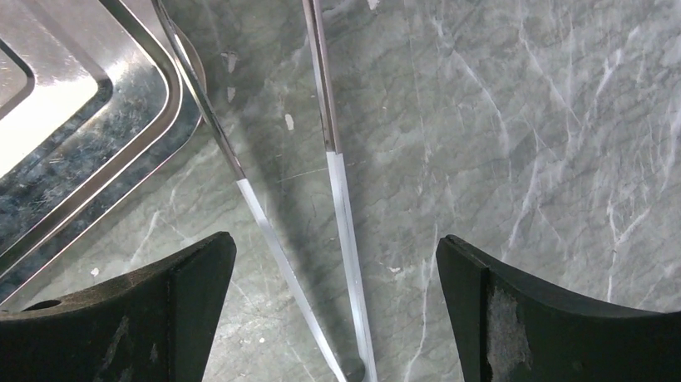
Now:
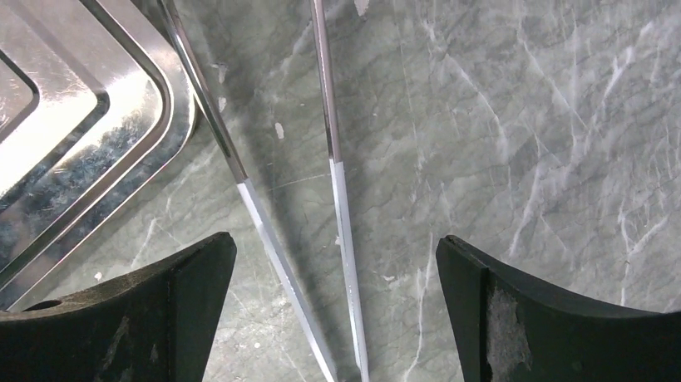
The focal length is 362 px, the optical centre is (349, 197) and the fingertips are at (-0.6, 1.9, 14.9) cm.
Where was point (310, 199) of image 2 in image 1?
[319, 191]
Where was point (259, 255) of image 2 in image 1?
[266, 248]
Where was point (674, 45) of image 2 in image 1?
[657, 49]
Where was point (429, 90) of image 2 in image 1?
[436, 85]
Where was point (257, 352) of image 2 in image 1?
[262, 347]
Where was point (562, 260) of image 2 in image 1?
[557, 250]
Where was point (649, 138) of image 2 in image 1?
[635, 135]
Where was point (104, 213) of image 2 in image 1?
[105, 204]
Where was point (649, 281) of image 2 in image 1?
[633, 268]
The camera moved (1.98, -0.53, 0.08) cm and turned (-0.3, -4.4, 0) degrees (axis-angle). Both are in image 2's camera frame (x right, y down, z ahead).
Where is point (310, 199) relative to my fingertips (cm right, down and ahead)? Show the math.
In image 1: (319, 191)
Lens distortion: small
Without the rotation = (319, 191) rotated by (0.3, 4.4, 0) degrees = (347, 189)
Parallax in x = 347 − 310 = 37 px
Pixels from centre = 347 − 349 = -2 px
Depth = (focal length × move right − pixels from centre × move ahead) / parallax = (362 × 1.98 − (-2) × 0.08) / 37 = (716.76 − (-0.16)) / 37 = 716.92 / 37 = 19.4 cm
Right of the camera = (x − centre x) × depth / focal length = (310 − 349) × 19.4 / 362 = -2.1 cm
Down from the camera = (y − centre y) × depth / focal length = (199 − 197) × 19.4 / 362 = 0.1 cm
From the fingertips = (right, down, depth) − fingertips = (-2.1, 0.1, 19.4) − (-0.6, 1.9, 14.9) = (-1.5, -1.8, 4.5) cm
Is that point where the fingertips would close? no
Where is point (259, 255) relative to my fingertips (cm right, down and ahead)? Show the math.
In image 1: (266, 248)
Lens distortion: small
Without the rotation = (266, 248) rotated by (0.3, 4.4, 0) degrees = (295, 245)
Parallax in x = 295 − 259 = 36 px
Pixels from centre = 295 − 349 = -54 px
Depth = (focal length × move right − pixels from centre × move ahead) / parallax = (362 × 1.98 − (-54) × 0.08) / 36 = (716.76 − (-4.32)) / 36 = 721.08 / 36 = 20.0 cm
Right of the camera = (x − centre x) × depth / focal length = (259 − 349) × 20.0 / 362 = -5.0 cm
Down from the camera = (y − centre y) × depth / focal length = (255 − 197) × 20.0 / 362 = 3.2 cm
From the fingertips = (right, down, depth) − fingertips = (-5.0, 3.2, 20.0) − (-0.6, 1.9, 14.9) = (-4.4, 1.3, 5.1) cm
Is that point where the fingertips would close? no
